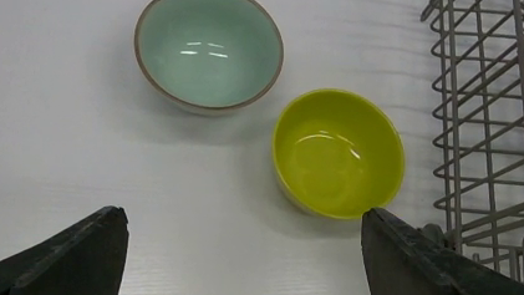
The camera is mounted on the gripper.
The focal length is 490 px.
Any idea how far the lime-yellow bowl @ (337, 147) is from the pale teal bowl @ (207, 42)? Roughly is fine. -> 15 centimeters
To pick up the lime-yellow bowl @ (337, 147), how wide is it across? Roughly is fine. -> 11 centimeters
Estimate depth: the pale teal bowl @ (207, 42). Roughly is fine. -> 43 centimeters
